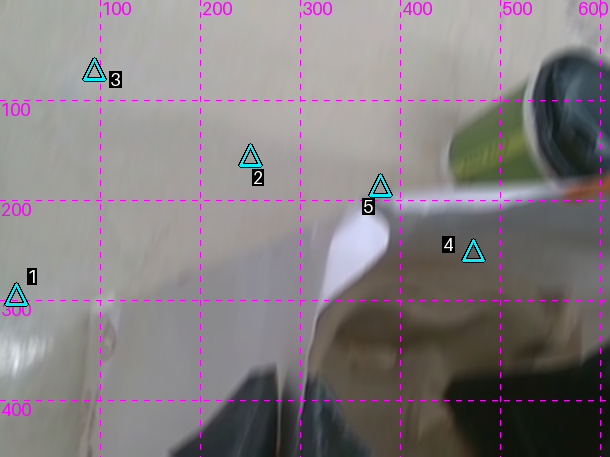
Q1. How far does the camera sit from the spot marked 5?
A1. 0.481 m

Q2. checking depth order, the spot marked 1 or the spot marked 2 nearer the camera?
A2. the spot marked 1

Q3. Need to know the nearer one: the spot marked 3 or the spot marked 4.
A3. the spot marked 4

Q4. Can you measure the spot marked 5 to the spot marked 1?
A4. 0.246 m

